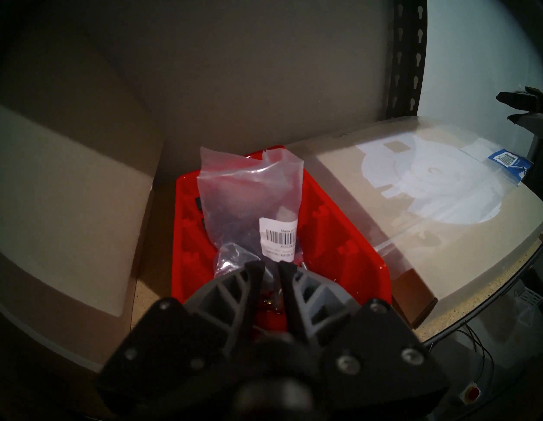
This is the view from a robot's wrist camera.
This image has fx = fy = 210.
Operator: What distance is the spot at pixel (x=428, y=90) from the camera at?
Robot: 13.9 in.
Operator: I need to know which is nearer the camera, the spot at pixel (x=338, y=53) or the spot at pixel (x=429, y=131).
Robot: The spot at pixel (x=429, y=131).
Operator: i need the depth for the spot at pixel (x=318, y=189)
Robot: 5.6 in.
Operator: Is the spot at pixel (x=217, y=87) further away from the camera than the spot at pixel (x=335, y=115)?
Robot: No.
Operator: Does the spot at pixel (x=218, y=234) sit beyond the 4 in mark from the camera?
Robot: Yes.
Operator: Estimate the distance that separates the spot at pixel (x=335, y=115) and the spot at pixel (x=428, y=90).
Robot: 8.3 in.
